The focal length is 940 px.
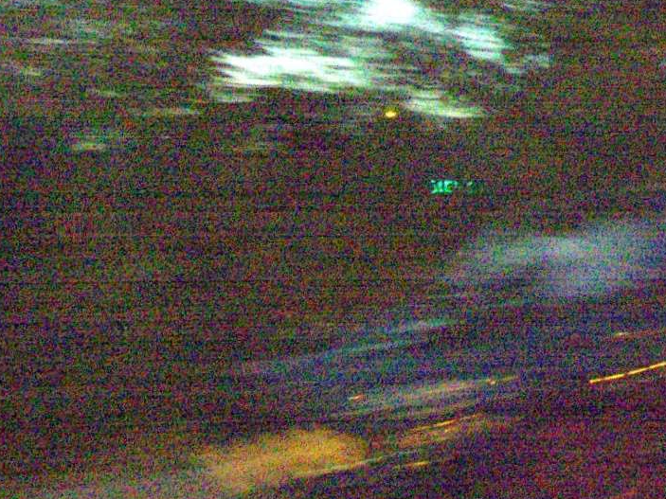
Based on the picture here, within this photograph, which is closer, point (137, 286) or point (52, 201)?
point (137, 286)

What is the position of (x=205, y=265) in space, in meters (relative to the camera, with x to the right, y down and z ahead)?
(-1.00, 0.11, 8.16)

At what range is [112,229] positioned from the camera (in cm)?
778

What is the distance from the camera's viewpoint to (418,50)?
9752 mm

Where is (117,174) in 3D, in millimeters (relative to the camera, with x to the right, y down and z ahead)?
(-1495, -532, 7234)

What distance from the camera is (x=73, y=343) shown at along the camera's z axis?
7.94 meters

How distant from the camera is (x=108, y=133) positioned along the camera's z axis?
7.31 metres

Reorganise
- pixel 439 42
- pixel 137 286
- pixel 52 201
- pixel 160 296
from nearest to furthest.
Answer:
1. pixel 137 286
2. pixel 160 296
3. pixel 52 201
4. pixel 439 42

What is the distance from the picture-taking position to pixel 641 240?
4089mm

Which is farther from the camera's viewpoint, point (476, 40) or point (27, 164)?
point (476, 40)

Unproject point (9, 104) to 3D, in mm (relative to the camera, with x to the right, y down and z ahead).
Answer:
(-2107, -952, 6856)

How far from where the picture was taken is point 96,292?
7260 millimetres

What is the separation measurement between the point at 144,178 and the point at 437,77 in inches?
128

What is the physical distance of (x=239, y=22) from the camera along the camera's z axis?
766 cm

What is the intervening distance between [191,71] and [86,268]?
1.64m

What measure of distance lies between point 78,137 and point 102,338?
1474 mm

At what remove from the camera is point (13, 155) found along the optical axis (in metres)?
8.22

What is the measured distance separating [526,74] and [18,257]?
507cm

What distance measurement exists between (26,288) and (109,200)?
0.89 m

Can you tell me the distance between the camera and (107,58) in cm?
733

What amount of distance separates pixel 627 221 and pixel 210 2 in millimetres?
4057

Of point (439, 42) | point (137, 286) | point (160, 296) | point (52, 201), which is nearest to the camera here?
point (137, 286)

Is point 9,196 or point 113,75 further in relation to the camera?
point 9,196
